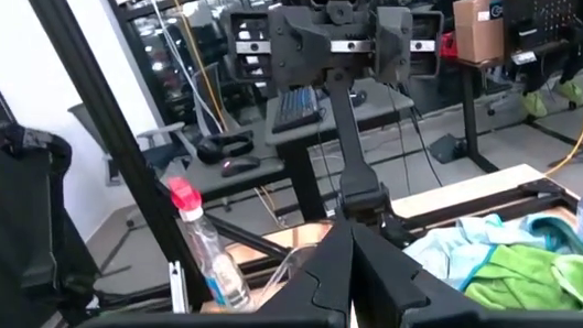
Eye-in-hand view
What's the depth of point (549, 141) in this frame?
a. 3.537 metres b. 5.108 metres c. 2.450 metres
c. 2.450 metres
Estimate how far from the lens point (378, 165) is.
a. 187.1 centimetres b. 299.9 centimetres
b. 299.9 centimetres
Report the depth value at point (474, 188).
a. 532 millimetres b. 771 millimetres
b. 771 millimetres
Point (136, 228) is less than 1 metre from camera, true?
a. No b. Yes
a. No
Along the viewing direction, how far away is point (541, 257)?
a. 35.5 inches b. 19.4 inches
b. 19.4 inches
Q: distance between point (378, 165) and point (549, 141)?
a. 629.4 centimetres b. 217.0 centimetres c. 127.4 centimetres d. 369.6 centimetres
c. 127.4 centimetres
